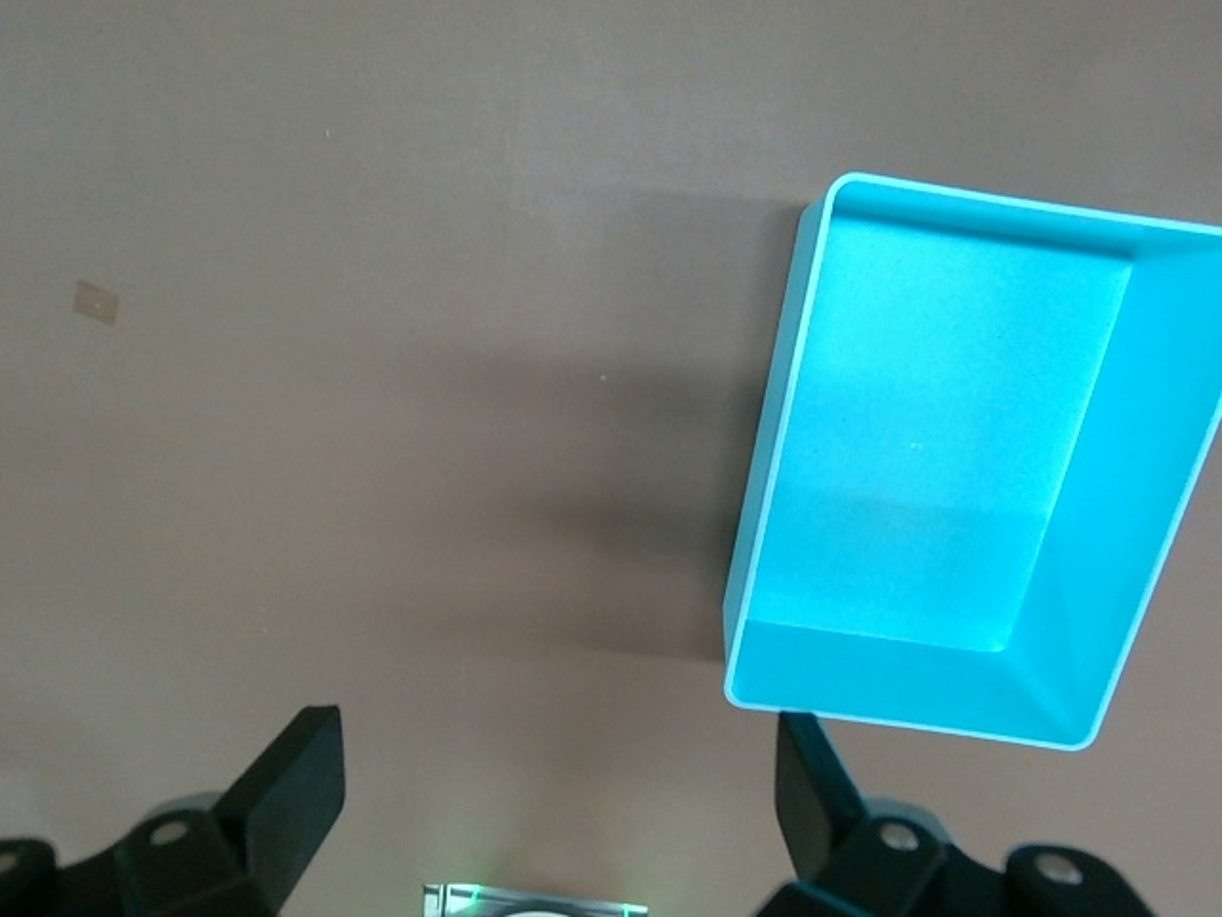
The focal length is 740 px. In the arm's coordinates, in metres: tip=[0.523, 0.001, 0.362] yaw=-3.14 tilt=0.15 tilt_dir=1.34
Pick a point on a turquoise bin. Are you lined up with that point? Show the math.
Turquoise bin: pixel (995, 396)
Where the gripper would land: (612, 413)
Error right in the picture ≈ 0.263 m
Error up in the picture ≈ 0.011 m
Picture right, in the arm's axes = (cos(yaw), sin(yaw)) = (cos(-3.14), sin(-3.14)) = (-1.000, -0.002)
Picture up, in the arm's axes = (-sin(yaw), cos(yaw)) = (0.002, -1.000)
Move = error right × picture right + error up × picture up = 0.263 × (-1.000, -0.002) + 0.011 × (0.002, -1.000) = (-0.263, -0.012) m
New position = tip + move = (0.523, 0.001) + (-0.263, -0.012) = (0.260, -0.011) m
Distance to move = √((-0.263)² + (-0.012)²) = 0.263 m
Lined up (within 0.02 m)? 0.263 ≥ 0.02, so no
